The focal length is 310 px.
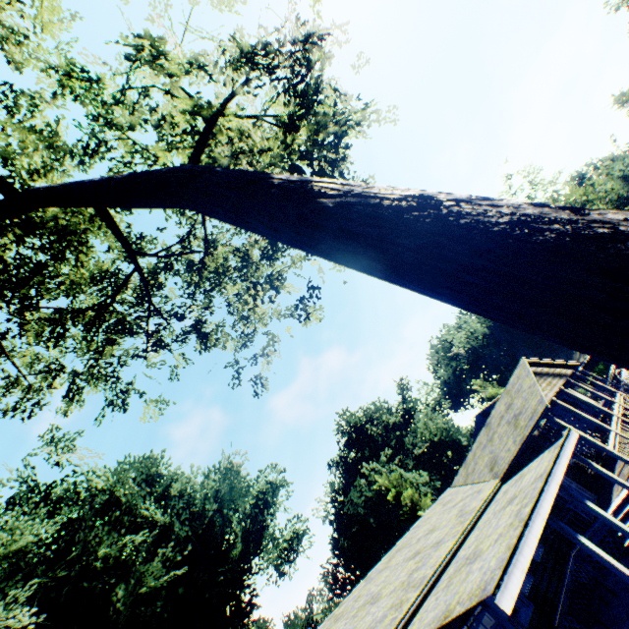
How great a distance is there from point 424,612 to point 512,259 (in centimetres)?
1083

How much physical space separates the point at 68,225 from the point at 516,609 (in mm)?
18546

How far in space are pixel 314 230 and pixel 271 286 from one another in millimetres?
6447

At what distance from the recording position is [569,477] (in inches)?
652

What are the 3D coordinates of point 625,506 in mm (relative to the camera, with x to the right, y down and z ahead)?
(11606, 7169, 11734)

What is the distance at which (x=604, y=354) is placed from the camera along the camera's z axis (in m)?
1.31

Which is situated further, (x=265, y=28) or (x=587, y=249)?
(x=265, y=28)

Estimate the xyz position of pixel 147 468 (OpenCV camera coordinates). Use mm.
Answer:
(-17728, 16368, 33469)

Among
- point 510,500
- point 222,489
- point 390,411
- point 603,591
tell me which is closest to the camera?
point 510,500

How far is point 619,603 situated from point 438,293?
16.2 meters

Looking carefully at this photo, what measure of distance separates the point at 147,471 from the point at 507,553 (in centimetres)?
3634

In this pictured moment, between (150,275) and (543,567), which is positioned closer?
(150,275)

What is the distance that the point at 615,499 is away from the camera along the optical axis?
1238 cm

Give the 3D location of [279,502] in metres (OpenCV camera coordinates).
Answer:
(-3.88, 20.95, 35.00)

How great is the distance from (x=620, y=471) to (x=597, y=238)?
19.9 meters

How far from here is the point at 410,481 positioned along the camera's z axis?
4247 centimetres

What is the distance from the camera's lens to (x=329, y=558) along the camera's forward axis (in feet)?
149

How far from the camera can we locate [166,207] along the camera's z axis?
4117 millimetres

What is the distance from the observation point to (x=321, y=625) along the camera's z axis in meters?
12.9

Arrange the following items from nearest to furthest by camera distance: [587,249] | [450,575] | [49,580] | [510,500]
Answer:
[587,249] → [450,575] → [510,500] → [49,580]

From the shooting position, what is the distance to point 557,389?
17.0 m

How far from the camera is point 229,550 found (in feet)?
123

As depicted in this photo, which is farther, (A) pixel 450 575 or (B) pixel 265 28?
(A) pixel 450 575
